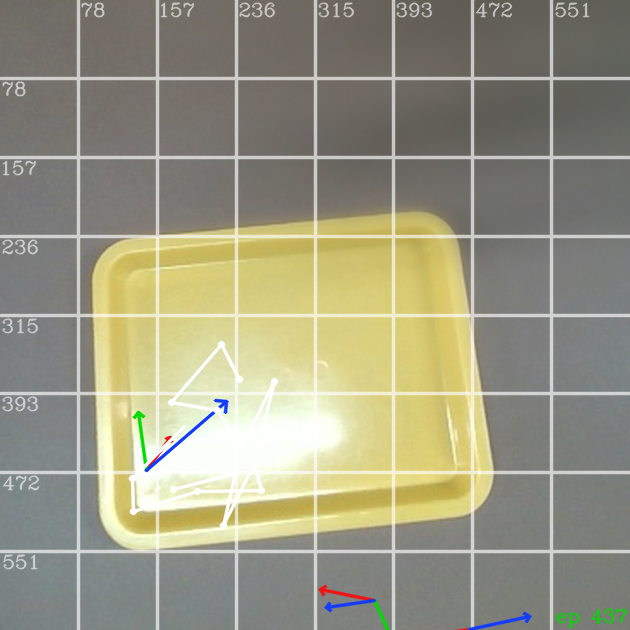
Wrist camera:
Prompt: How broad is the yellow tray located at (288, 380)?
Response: I'd estimate 33.4cm.

